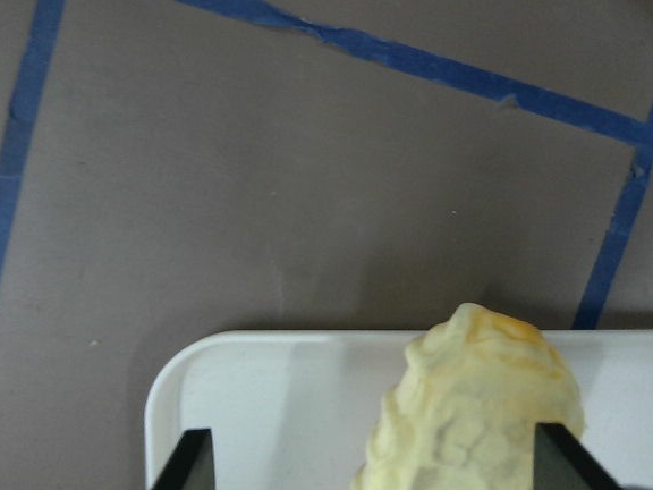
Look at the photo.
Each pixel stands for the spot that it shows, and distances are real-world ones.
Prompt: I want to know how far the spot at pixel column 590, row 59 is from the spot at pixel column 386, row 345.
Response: Roughly 0.137m

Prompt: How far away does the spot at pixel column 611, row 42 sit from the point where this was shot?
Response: Roughly 0.203m

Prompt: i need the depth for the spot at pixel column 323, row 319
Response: Roughly 0.213m

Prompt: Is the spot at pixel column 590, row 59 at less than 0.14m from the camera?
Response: No

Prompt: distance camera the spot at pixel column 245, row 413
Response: Roughly 0.213m

